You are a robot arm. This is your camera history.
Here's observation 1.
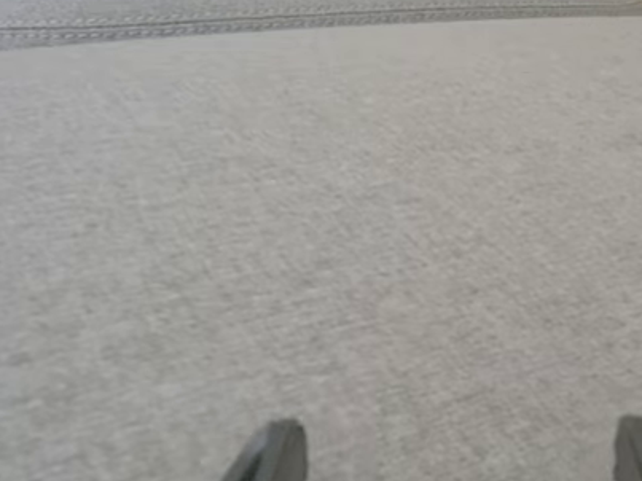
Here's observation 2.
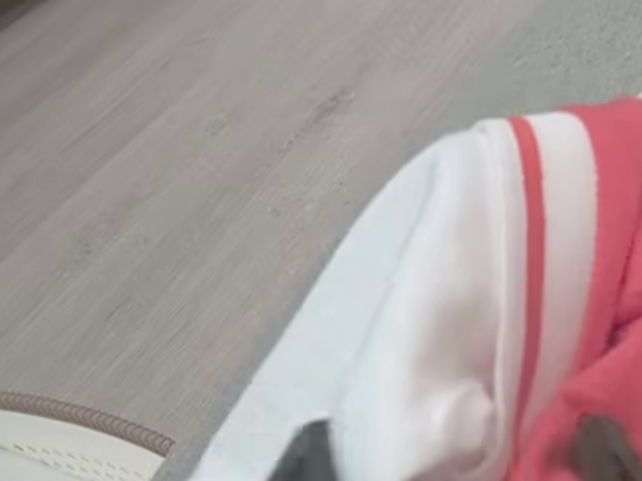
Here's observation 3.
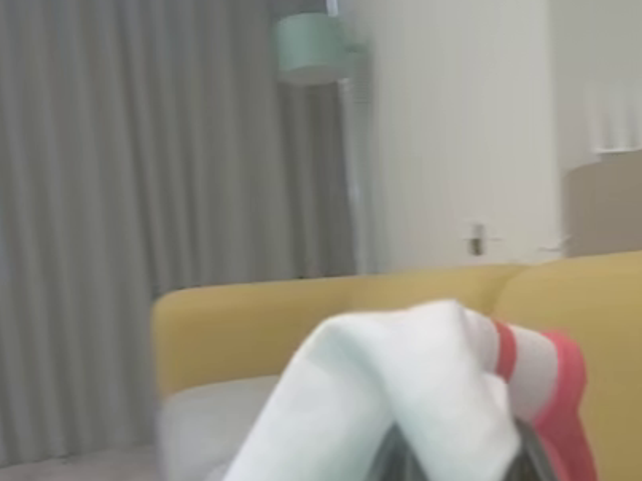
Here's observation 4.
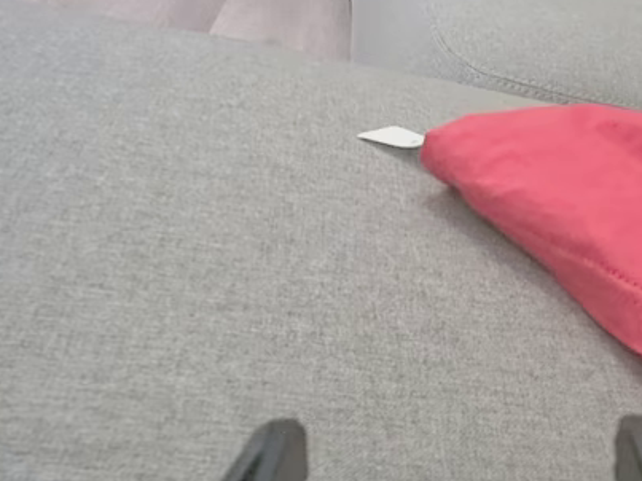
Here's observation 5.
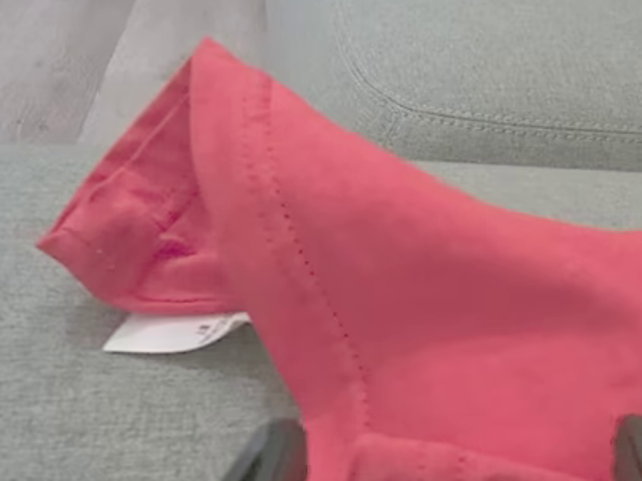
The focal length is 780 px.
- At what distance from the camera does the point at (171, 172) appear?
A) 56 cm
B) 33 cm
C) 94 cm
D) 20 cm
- D
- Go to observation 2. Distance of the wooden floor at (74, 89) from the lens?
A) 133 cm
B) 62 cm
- A
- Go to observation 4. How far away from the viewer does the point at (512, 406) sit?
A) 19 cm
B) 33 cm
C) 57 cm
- A
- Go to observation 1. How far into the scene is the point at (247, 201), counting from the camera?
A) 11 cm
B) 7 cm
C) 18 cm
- C
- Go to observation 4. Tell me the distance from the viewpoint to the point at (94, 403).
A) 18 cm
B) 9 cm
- A
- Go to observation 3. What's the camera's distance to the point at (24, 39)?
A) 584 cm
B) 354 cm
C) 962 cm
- B
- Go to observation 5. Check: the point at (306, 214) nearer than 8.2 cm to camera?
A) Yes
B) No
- B
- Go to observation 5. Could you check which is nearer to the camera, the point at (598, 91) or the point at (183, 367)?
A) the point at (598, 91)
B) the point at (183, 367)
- B
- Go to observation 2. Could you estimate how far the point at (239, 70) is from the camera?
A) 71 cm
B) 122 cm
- B
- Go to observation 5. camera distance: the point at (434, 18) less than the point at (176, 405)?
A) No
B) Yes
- A
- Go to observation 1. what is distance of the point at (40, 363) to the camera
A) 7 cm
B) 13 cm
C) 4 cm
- B
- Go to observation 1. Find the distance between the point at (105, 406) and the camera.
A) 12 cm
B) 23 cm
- A
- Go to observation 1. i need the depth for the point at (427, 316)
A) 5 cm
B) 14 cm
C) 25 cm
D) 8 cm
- B
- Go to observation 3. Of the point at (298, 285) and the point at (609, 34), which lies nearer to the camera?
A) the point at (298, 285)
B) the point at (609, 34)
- B
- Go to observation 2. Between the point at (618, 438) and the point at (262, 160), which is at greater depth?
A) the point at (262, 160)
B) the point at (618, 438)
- A
